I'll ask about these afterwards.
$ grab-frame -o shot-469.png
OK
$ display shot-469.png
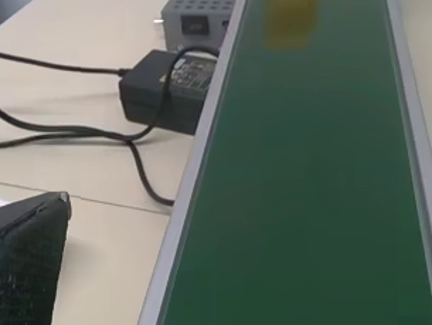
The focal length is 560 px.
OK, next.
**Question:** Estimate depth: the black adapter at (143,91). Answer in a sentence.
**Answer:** I'd estimate 14.7 inches.

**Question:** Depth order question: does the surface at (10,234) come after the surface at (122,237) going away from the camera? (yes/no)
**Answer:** No

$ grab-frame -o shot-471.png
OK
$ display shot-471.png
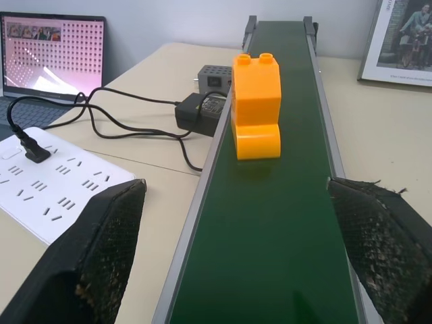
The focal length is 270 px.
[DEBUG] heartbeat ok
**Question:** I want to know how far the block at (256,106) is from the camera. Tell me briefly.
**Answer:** Maybe 7.7 inches.

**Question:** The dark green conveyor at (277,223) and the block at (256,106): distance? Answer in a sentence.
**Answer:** I get 3.4 inches.

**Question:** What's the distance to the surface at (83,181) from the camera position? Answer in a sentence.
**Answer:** It's 10.4 inches away.

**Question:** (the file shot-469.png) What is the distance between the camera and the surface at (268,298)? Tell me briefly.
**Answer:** About 7.2 inches.

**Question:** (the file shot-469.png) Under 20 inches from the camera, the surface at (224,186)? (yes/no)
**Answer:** Yes

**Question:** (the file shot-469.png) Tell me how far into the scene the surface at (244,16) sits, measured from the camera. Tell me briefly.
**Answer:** 13.9 inches or so.

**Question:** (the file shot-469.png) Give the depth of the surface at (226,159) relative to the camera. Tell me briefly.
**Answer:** Estimated at 9.5 inches.

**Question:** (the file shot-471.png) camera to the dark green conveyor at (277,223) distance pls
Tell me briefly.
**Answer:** Depth: 6.3 inches.

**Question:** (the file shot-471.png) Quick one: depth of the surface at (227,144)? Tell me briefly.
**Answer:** Maybe 8.8 inches.

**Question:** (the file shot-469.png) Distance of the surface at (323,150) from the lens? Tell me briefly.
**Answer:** Estimated at 9.4 inches.

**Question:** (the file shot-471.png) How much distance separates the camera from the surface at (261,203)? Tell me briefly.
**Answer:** About 6.8 inches.

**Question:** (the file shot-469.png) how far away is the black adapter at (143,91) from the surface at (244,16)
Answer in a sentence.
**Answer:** That's roughly 3.2 inches.

